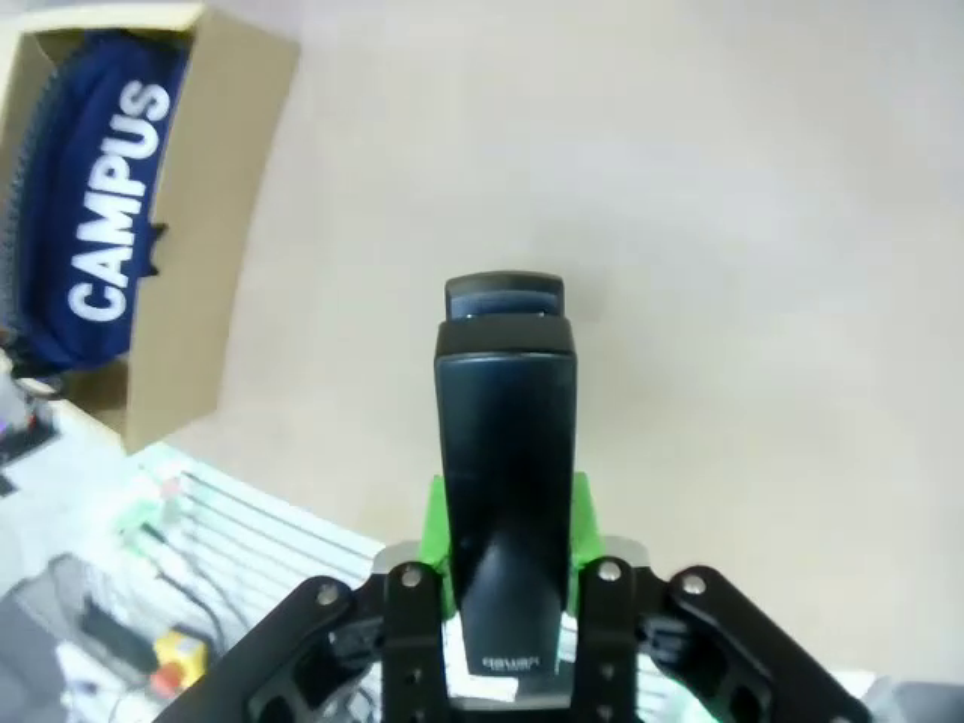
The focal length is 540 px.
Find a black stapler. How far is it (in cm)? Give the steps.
Position in the image: (505, 392)
Opposite edges: (443, 474), (573, 474)
Size in pixels = 573 − 443 = 130 px
Real size ≈ 2.6 cm
Distance = focal length × real size / size in pixels = 540 × 2.6 / 130 = 10.8 cm
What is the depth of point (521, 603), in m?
0.115
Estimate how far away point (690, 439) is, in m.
0.279
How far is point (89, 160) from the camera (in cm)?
24.2
